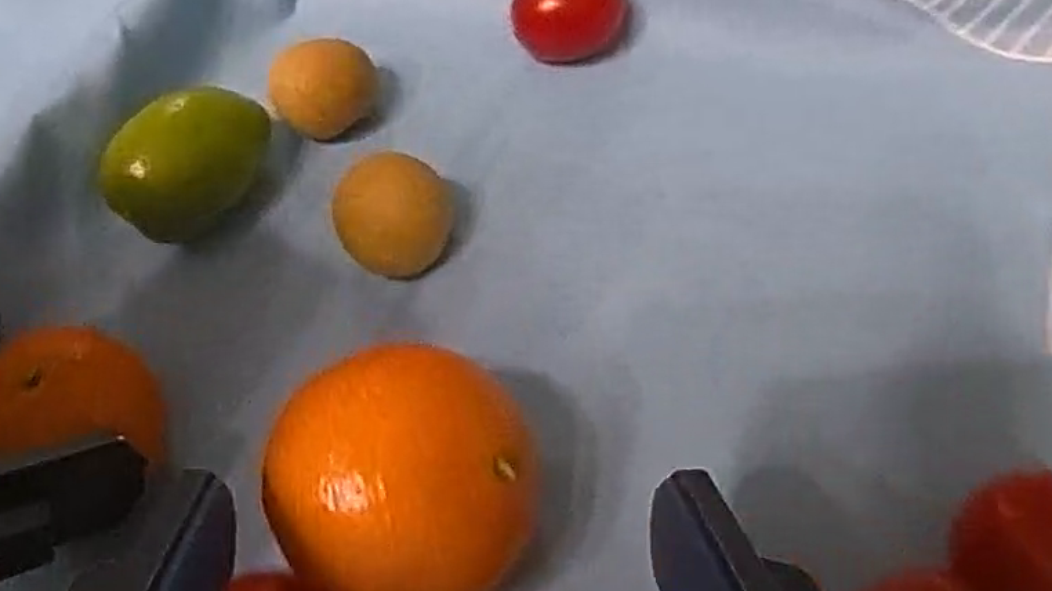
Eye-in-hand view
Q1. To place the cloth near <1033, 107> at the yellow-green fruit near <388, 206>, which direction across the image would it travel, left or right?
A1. left

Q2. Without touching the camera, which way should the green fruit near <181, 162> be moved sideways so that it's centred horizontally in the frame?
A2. right

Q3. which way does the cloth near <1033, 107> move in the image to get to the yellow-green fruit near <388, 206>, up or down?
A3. down

